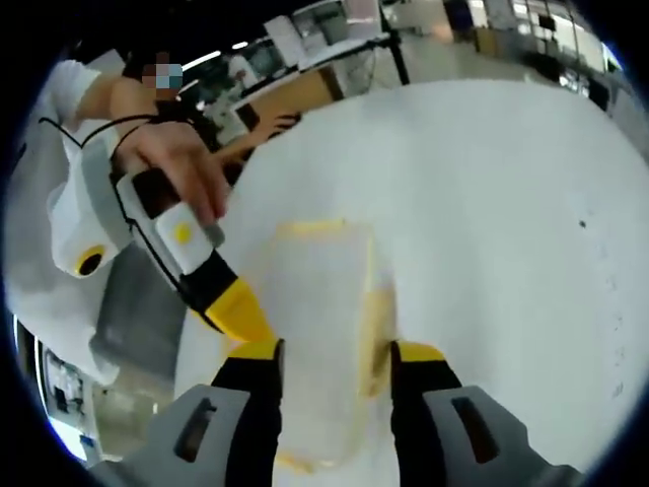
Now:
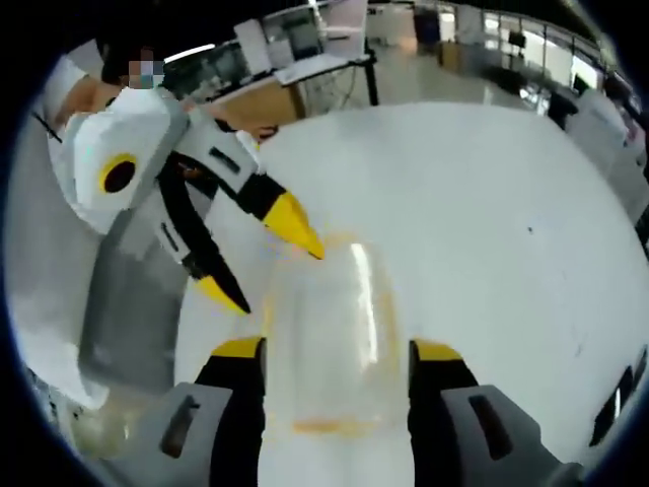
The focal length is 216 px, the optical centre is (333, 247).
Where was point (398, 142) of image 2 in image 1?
[427, 121]
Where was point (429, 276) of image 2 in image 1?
[454, 282]
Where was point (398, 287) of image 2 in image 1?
[412, 295]
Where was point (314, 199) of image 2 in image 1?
[330, 186]
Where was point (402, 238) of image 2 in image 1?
[424, 232]
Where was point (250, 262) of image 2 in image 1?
[258, 255]
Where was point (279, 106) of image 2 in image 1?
[315, 96]
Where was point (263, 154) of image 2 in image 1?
[286, 143]
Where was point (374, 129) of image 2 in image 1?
[402, 109]
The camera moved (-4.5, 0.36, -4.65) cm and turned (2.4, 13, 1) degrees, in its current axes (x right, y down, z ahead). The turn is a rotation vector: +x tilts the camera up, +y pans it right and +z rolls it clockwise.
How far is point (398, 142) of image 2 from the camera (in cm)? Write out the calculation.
In image 1: (427, 121)
Lens distortion: too large to triangulate
Depth by eye: about 39.4 cm
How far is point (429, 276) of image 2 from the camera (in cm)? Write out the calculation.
In image 1: (454, 282)
Lens distortion: too large to triangulate
Depth by eye: about 23.8 cm
